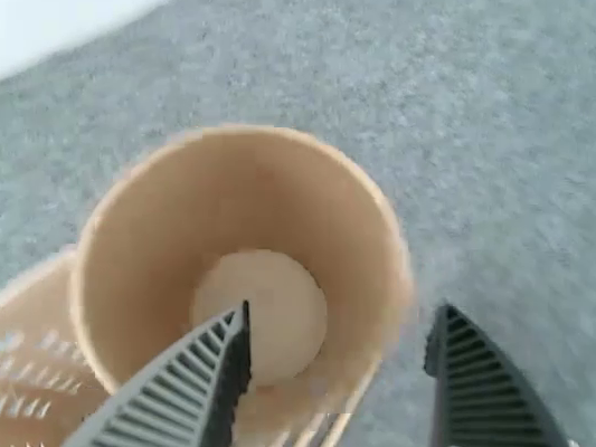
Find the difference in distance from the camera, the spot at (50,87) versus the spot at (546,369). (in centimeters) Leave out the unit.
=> 5.2
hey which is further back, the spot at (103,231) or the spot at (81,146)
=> spot at (81,146)
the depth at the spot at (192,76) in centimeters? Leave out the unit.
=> 36.8
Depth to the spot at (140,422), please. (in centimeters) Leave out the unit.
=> 8.8
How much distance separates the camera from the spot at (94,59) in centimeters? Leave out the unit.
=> 36.7
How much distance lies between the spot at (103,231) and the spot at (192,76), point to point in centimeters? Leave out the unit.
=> 26.0
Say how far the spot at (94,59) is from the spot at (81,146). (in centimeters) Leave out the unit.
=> 7.3
